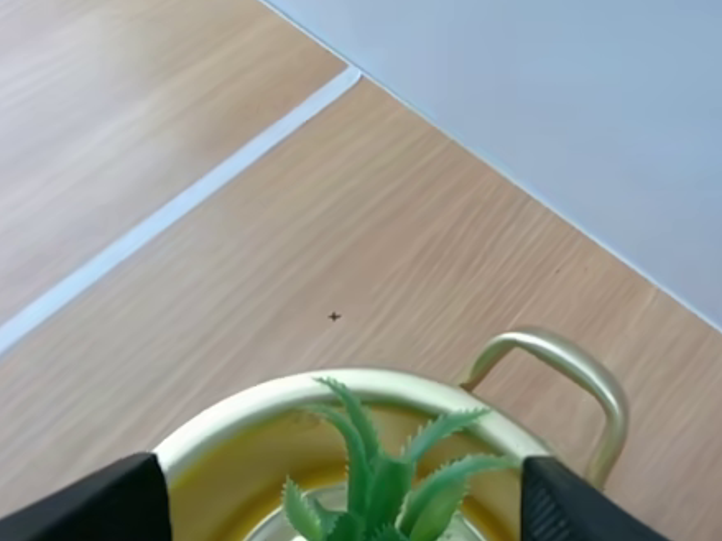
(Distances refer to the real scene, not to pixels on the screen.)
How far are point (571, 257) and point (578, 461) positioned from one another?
0.333 feet

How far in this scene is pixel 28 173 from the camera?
364 millimetres

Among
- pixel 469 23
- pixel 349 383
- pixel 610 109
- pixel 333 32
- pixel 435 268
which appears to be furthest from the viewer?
pixel 333 32

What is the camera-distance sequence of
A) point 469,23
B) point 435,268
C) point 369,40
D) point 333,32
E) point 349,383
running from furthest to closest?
point 333,32
point 369,40
point 435,268
point 469,23
point 349,383

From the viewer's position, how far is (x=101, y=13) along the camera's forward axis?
42.9 centimetres

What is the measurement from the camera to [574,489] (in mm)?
94

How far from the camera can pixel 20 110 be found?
15.31 inches

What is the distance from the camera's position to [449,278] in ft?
1.01

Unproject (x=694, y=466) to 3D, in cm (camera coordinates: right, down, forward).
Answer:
(14.0, 8.2, 25.1)

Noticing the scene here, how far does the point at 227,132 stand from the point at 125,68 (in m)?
0.09

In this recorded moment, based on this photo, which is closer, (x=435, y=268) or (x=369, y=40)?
(x=435, y=268)

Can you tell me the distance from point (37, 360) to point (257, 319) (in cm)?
10.3

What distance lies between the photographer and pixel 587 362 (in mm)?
276

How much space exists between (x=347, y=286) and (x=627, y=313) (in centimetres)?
13.3

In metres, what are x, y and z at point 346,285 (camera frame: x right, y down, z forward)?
(-0.007, 0.008, 0.311)

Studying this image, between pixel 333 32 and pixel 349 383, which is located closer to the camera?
pixel 349 383

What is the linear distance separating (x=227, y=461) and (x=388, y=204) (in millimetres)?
167

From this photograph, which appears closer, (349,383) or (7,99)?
(349,383)

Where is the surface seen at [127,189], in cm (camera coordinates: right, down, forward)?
(-12.3, -4.2, 35.2)

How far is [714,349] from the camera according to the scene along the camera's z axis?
276 millimetres

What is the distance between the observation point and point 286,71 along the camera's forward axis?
389mm

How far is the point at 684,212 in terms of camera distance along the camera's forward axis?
24.9cm

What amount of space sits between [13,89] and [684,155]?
371 millimetres
